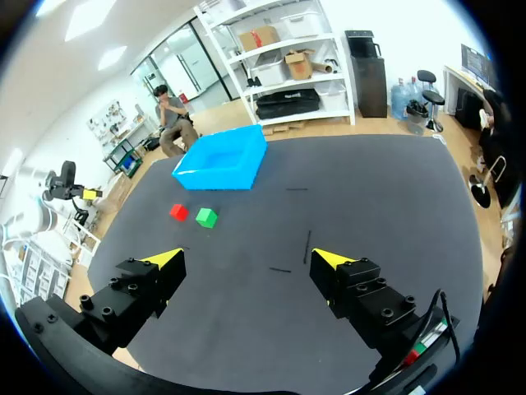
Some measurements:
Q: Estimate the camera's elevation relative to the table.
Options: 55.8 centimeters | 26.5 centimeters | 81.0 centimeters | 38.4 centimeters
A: 26.5 centimeters
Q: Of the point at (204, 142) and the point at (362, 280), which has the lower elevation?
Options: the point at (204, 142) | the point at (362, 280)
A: the point at (204, 142)
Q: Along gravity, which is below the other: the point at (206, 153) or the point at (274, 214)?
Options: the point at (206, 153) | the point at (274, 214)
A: the point at (274, 214)
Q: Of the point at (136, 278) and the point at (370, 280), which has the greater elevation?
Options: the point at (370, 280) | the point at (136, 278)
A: the point at (136, 278)
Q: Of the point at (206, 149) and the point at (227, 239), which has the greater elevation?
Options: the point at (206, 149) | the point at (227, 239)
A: the point at (206, 149)
